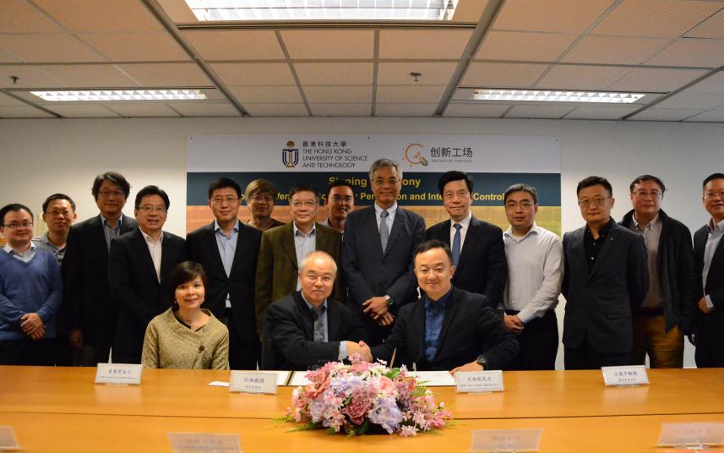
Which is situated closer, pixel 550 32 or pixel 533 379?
pixel 533 379

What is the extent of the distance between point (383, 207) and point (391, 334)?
103cm

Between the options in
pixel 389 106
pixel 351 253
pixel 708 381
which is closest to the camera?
pixel 708 381

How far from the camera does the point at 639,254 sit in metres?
3.03

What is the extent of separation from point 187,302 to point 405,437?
58.8 inches

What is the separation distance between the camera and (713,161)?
595cm

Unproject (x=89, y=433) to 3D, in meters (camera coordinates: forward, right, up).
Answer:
(1.65, -0.86, -0.65)

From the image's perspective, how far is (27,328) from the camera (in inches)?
136

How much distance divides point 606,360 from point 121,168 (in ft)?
17.9

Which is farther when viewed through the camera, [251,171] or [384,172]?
[251,171]

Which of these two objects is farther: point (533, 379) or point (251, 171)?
point (251, 171)

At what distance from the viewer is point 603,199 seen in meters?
3.10

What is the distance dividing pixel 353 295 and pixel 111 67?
2924 millimetres

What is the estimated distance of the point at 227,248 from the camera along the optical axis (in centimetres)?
351

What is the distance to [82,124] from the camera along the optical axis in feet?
19.9

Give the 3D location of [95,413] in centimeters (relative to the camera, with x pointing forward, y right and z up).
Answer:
(184, -95, -66)

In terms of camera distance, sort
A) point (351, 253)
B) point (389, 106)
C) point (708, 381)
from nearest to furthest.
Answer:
point (708, 381), point (351, 253), point (389, 106)

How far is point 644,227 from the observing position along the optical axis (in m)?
3.57

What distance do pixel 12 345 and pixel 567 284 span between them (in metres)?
3.74

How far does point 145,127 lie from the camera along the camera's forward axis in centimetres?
603

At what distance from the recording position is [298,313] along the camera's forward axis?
2.59m

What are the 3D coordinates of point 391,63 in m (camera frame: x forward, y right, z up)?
(4.21, 0.25, 1.35)

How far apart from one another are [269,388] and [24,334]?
7.88 ft
